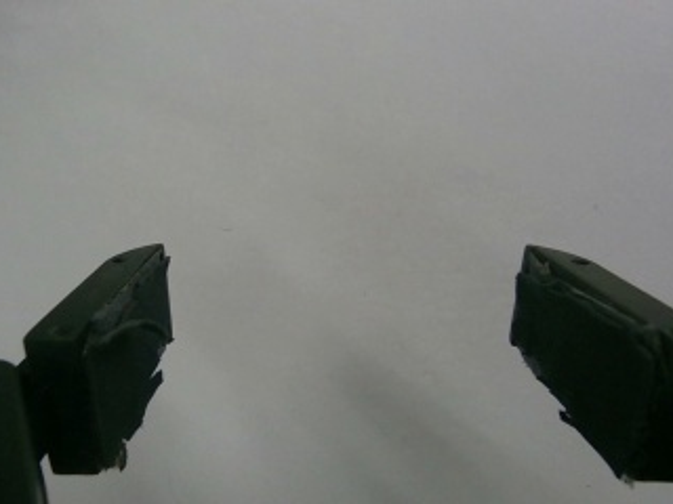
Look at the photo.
distance the point at [64, 49] and the point at [236, 471]
a) 13cm
b) 44cm
c) 24cm
c) 24cm
distance the point at [245, 129] and the point at [194, 414]
a) 13cm
b) 8cm
c) 21cm
a) 13cm
distance the point at [268, 379] and the point at [13, 177]
a) 15cm
b) 31cm
a) 15cm
Which has the larger depth value, the point at [13, 177] or the point at [268, 379]?
a) the point at [13, 177]
b) the point at [268, 379]
a) the point at [13, 177]
How far from the camera would you say the point at [194, 414] is?
a) 15cm
b) 10cm
a) 15cm
please estimate depth for the point at [245, 129]
a) 37cm
b) 21cm
b) 21cm
